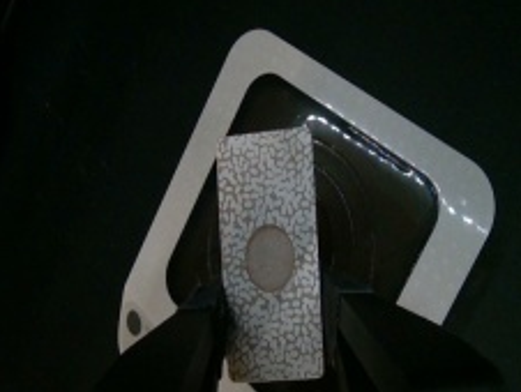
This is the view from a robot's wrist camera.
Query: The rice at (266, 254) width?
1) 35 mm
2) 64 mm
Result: 1)
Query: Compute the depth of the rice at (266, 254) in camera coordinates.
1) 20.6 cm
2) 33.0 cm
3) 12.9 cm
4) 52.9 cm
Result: 3)
